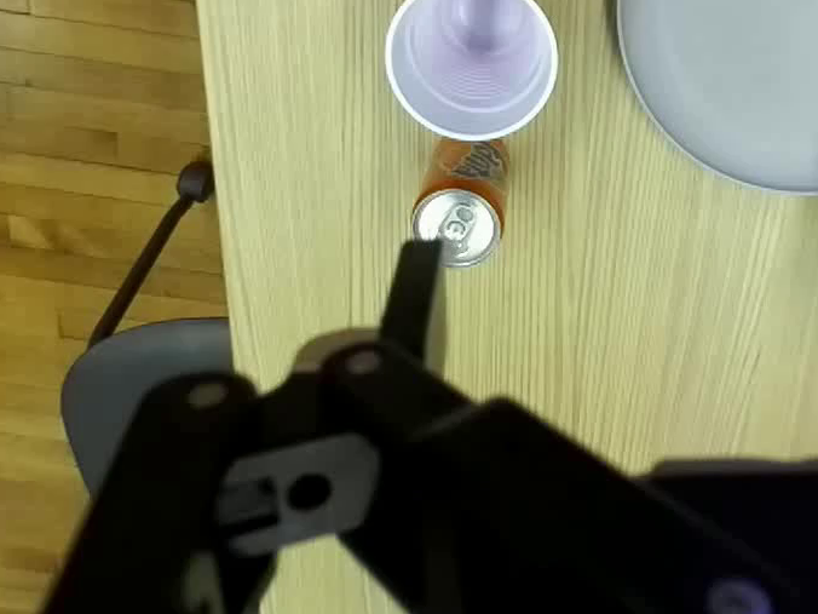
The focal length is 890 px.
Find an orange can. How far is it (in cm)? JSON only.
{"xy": [458, 208], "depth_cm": 53.0}
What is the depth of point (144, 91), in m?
1.479
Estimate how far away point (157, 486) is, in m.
0.093
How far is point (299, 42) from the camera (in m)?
0.599
